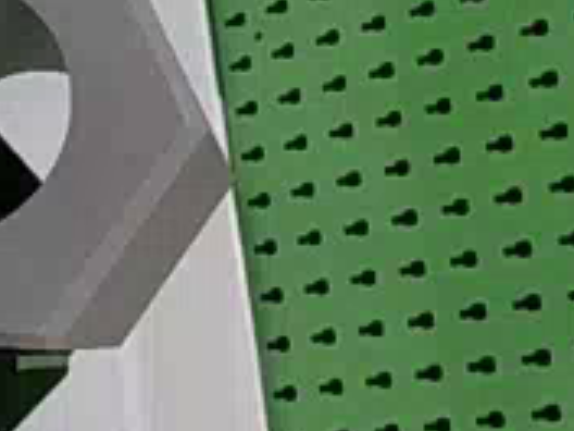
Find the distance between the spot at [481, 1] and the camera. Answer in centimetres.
approx. 67.5 cm

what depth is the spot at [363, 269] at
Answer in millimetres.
approx. 679 mm

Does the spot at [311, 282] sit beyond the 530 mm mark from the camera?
yes

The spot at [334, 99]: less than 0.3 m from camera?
no

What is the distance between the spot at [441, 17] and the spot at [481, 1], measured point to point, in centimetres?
approx. 3.9 cm

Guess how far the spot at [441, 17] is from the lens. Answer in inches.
approx. 27.0 in

